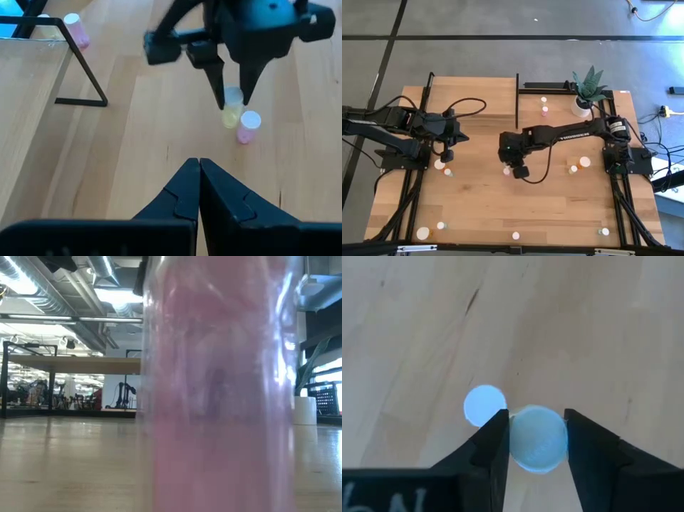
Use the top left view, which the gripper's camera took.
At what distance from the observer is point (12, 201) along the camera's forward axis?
0.757 feet

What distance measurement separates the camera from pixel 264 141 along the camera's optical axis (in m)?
0.387

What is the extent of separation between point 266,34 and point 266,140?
0.232m

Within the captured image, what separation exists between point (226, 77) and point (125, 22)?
0.795ft

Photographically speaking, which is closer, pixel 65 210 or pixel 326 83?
pixel 65 210

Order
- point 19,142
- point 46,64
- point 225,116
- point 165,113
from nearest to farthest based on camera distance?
1. point 19,142
2. point 46,64
3. point 225,116
4. point 165,113

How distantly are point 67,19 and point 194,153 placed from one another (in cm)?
32.6

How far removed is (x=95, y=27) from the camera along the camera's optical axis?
20.69 inches

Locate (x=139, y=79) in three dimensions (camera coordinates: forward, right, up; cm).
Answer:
(45.7, -5.7, 8.7)

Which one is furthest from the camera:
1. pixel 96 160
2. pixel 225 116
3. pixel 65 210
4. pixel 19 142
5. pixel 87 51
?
pixel 87 51

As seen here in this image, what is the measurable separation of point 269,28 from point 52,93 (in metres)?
0.226

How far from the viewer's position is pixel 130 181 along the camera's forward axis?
1.234 ft

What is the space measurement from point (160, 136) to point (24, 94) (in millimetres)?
198

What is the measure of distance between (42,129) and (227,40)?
203 mm

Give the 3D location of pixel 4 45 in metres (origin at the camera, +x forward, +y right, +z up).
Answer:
(0.310, -0.203, 0.100)

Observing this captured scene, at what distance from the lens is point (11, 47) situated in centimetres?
30.9

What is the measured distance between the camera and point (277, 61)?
0.452 metres

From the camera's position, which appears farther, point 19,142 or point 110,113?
point 110,113

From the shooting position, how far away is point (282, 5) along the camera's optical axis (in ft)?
0.635

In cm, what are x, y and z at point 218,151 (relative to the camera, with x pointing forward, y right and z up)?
(38.6, 7.2, -3.6)

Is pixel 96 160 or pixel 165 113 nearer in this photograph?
pixel 96 160

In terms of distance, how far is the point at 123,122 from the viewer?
0.420 meters

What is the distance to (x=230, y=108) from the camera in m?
0.308
